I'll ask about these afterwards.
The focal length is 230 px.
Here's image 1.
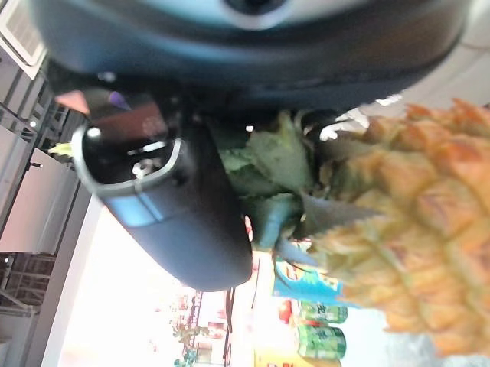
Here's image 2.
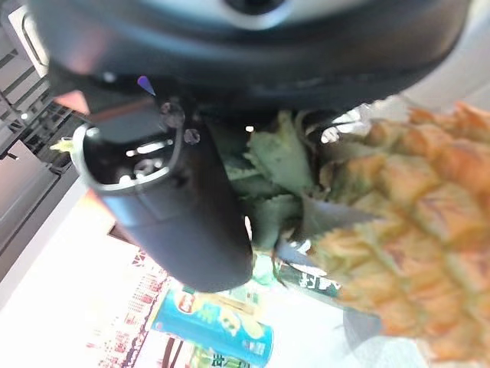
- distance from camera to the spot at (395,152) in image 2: 6.0cm.
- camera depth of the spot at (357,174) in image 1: 6.8cm.
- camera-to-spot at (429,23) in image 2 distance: 4.3cm.
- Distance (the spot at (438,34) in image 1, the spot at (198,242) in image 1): 7.7cm.
